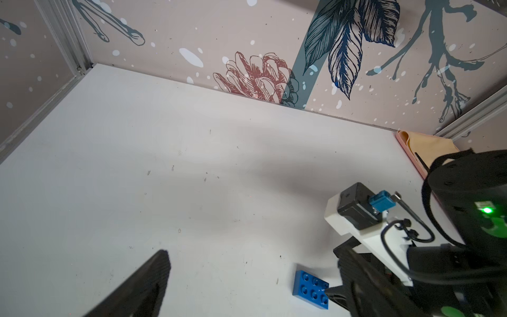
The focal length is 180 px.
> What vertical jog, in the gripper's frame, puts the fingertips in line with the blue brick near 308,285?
19.2 cm down.
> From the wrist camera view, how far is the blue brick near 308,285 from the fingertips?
22.8 cm.
